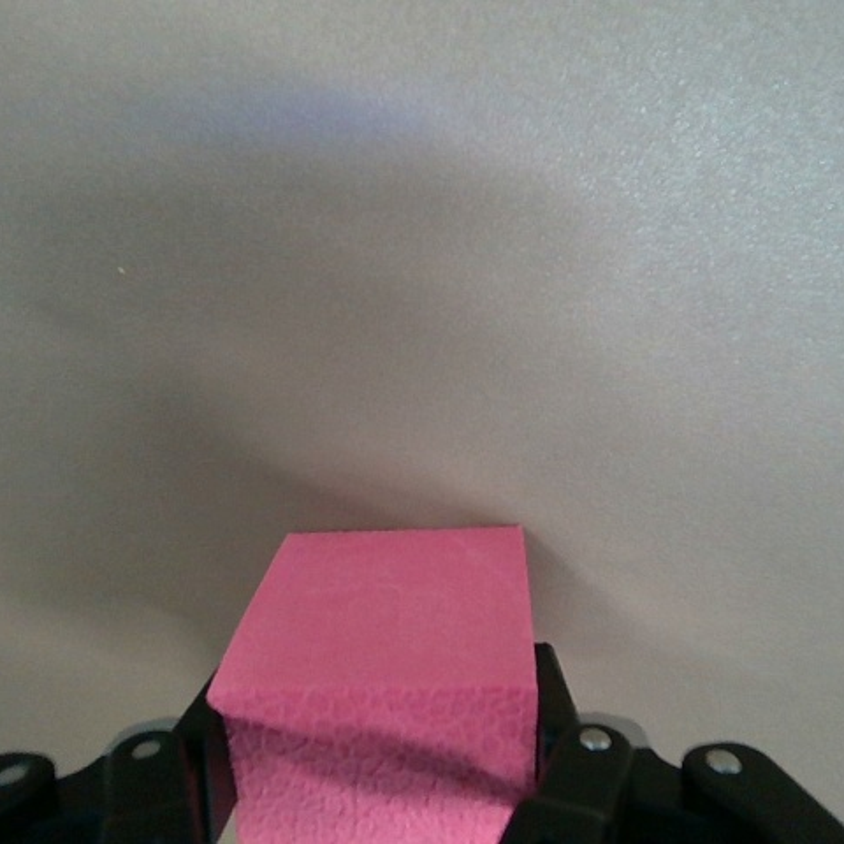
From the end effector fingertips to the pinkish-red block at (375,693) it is 4.8 centimeters.
